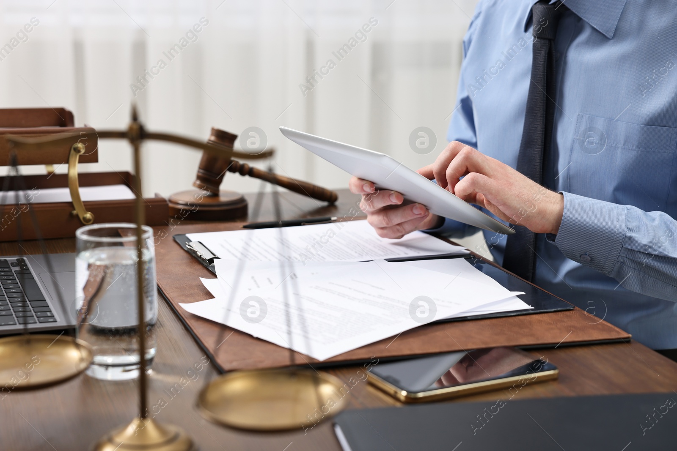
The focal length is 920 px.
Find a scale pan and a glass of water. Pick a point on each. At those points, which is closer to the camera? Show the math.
Scale pan: pixel (272, 398), depth ≈ 52.7 cm
Glass of water: pixel (115, 298), depth ≈ 64.3 cm
Compare the depths: 52.7 < 64.3
Answer: scale pan
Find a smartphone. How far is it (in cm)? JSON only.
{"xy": [459, 373], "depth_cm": 66.7}
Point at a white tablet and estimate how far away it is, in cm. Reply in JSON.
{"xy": [395, 180], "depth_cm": 90.9}
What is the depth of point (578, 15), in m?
1.04
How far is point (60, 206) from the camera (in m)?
1.04
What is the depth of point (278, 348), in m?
0.70
